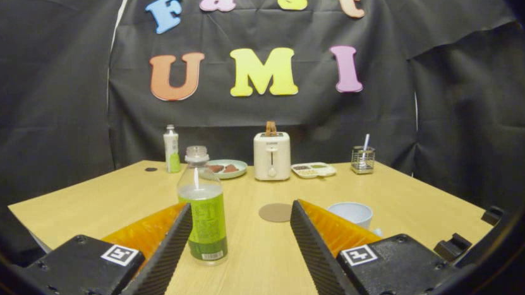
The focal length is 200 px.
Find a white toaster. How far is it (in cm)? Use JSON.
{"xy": [271, 156], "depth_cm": 64.8}
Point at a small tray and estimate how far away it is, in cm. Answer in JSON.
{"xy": [314, 170], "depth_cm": 69.3}
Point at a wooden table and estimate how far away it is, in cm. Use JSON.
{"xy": [100, 202], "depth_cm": 38.6}
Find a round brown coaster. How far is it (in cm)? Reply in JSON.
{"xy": [275, 212], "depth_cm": 40.3}
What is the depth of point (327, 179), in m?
0.618
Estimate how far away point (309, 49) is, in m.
0.942
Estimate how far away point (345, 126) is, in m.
0.921
